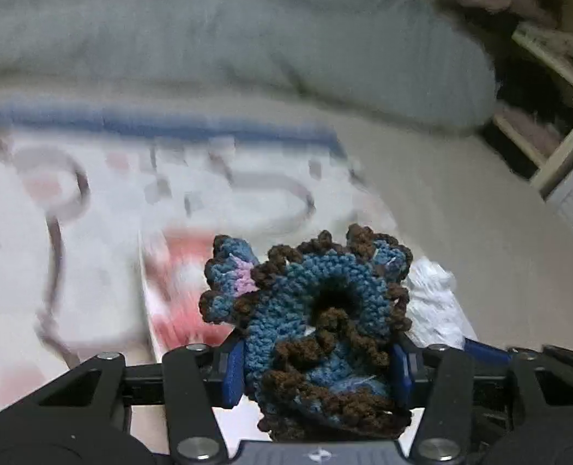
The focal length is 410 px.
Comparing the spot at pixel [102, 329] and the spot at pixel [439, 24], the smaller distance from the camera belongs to the spot at pixel [102, 329].
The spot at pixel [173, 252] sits 14 inches from the camera.
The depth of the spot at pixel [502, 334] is 22 inches.
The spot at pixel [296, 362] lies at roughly 5 inches from the camera.
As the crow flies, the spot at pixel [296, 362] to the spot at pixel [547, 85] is 58 inches.
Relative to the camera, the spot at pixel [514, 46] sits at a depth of 47 inches.
